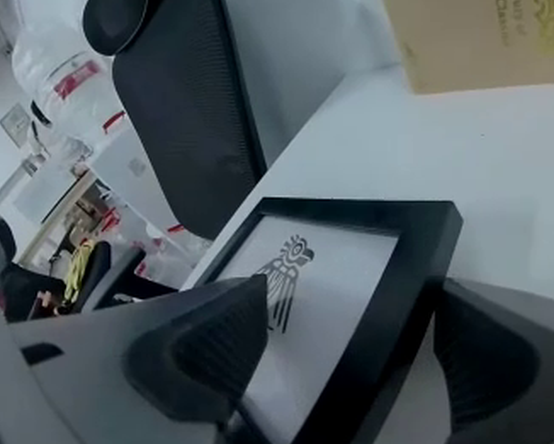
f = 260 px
Guess how far the spot at x=366, y=36 is from the lens. No need to be exact. Don't use digits. Twenty-four centimetres.
Can you tell how much farther the camera is from the spot at x=381, y=177 than from the spot at x=532, y=198? No need to be exact. Don't use digits. Eight centimetres.
I'd like the distance from the camera to the spot at x=447, y=46. No need to be exact. Don't use digits. Fourteen centimetres.
Depth of the spot at x=432, y=74 from the viewer? No need to be exact. Don't use digits. Seventeen centimetres.
